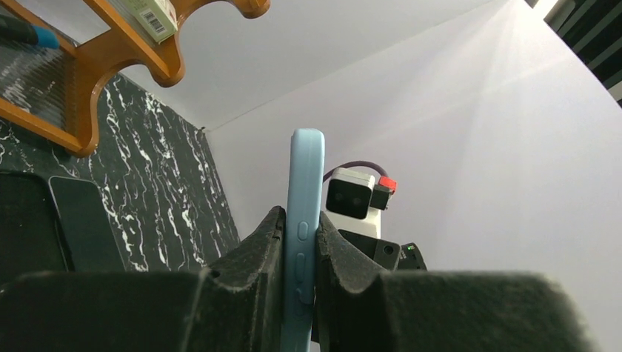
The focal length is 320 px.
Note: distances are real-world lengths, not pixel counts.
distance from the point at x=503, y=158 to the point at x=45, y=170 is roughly 87.8 centimeters
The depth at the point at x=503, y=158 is 77.8 centimeters.
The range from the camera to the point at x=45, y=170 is 34.8 centimeters.
